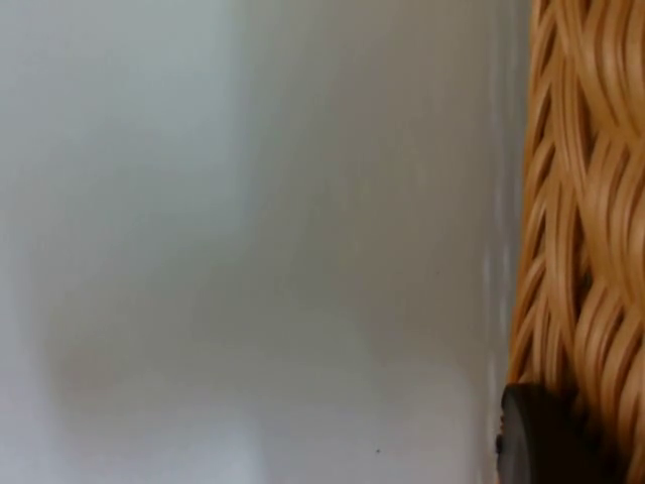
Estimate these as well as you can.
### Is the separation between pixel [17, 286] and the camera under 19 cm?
Yes.

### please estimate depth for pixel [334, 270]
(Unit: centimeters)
Pixel [334, 270] sits about 11.6 cm away.

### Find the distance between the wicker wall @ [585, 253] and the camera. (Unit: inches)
Its depth is about 4.0 in.

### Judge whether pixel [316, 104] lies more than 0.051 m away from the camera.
Yes.

